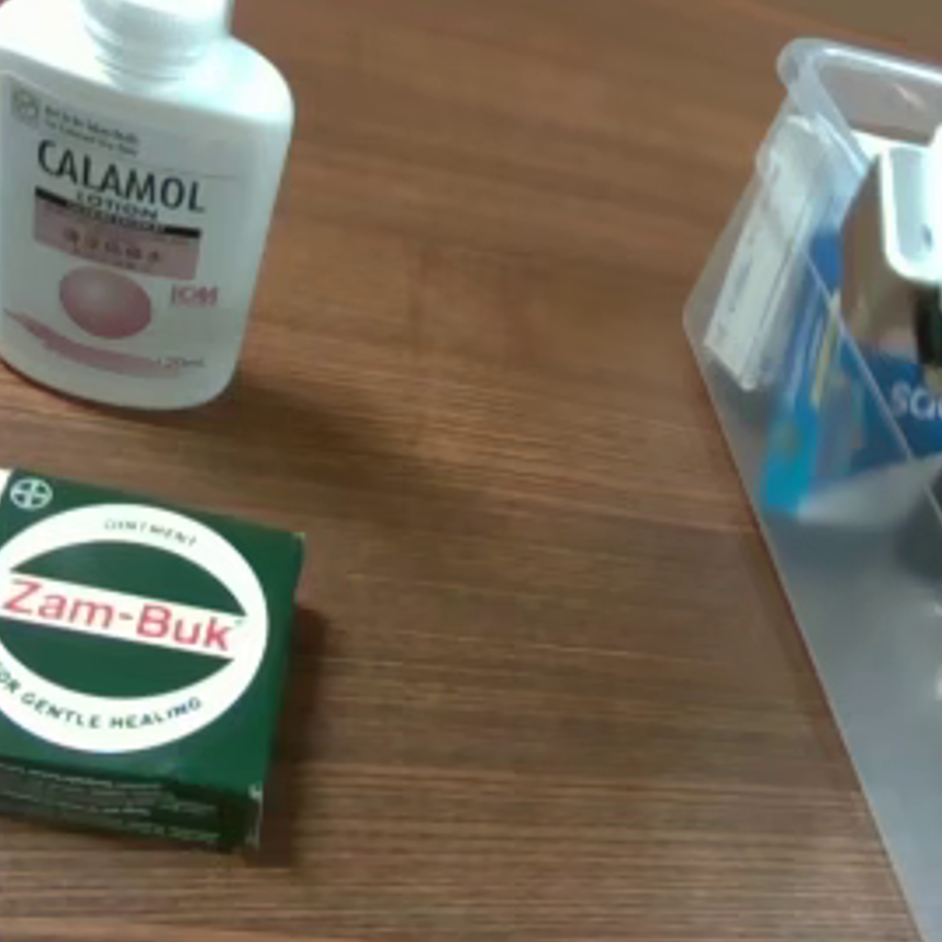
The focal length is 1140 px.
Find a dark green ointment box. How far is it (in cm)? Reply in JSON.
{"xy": [82, 716], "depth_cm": 20.4}
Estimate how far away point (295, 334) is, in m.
0.326
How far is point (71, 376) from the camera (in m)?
0.279
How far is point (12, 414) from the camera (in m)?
0.275
